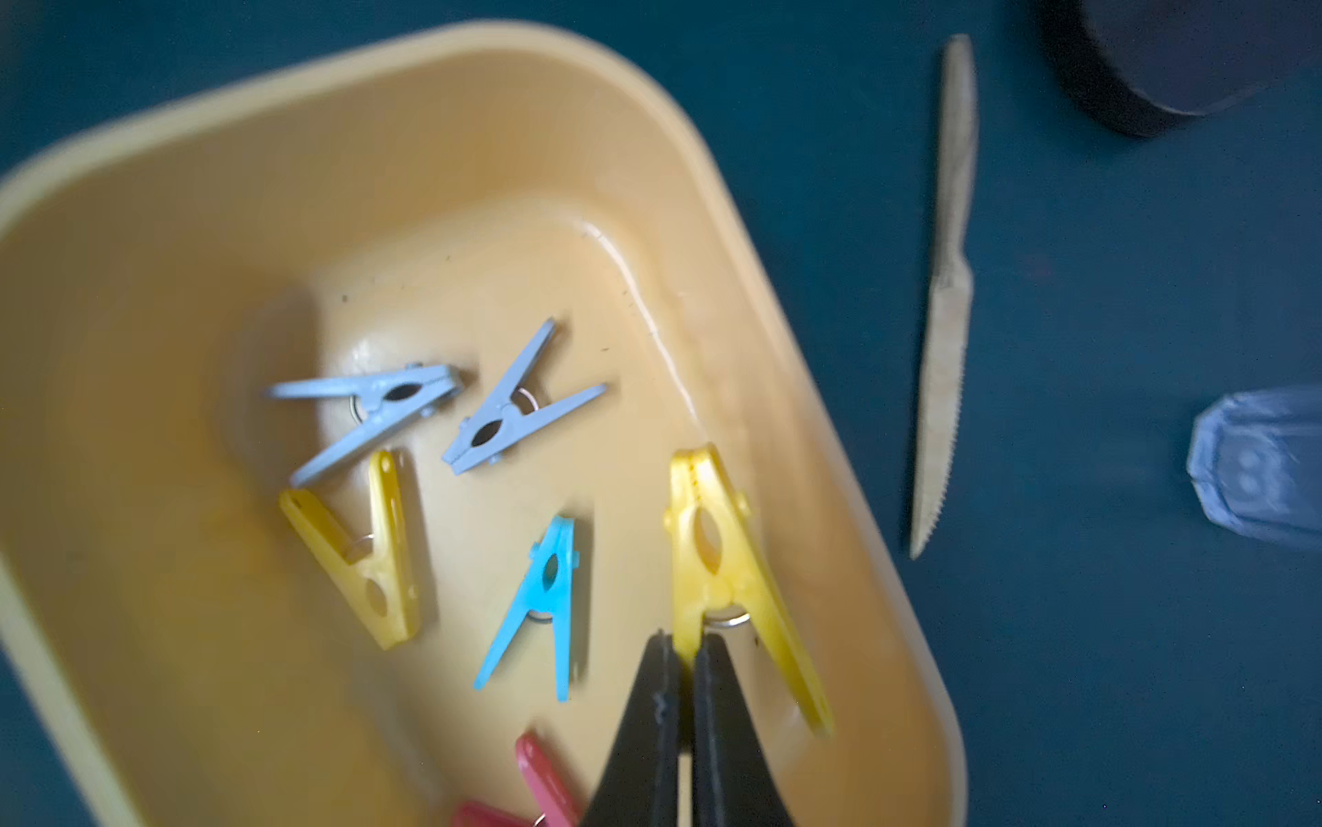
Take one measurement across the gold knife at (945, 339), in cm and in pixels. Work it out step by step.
Physical size ≈ 23.0 cm
Opposite edges: (931, 532), (968, 38)
Size in the image = √((968 − 931)² + (532 − 38)²) = 495 px
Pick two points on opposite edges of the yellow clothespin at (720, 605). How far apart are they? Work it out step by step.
Physical size ≈ 2.2 cm
Opposite edges: (673, 625), (775, 584)
Size in the image = √((775 − 673)² + (625 − 584)²) = 110 px
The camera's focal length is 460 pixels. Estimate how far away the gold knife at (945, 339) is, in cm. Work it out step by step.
Distance = focal length × physical size ÷ size in the image = 460 × 23.0 ÷ 495 = 21.4 cm
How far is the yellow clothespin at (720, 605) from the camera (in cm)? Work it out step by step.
Distance = focal length × physical size ÷ size in the image = 460 × 2.2 ÷ 110 = 9.2 cm
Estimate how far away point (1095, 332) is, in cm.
24.2
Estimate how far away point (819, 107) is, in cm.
21.3
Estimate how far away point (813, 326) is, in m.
0.204
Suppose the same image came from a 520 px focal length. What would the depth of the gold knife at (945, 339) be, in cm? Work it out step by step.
Distance = focal length × physical size ÷ size in the image = 520 × 23.0 ÷ 495 = 24.2 cm
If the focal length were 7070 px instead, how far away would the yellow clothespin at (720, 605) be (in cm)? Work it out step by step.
Distance = focal length × physical size ÷ size in the image = 7070 × 2.2 ÷ 110 = 141.4 cm
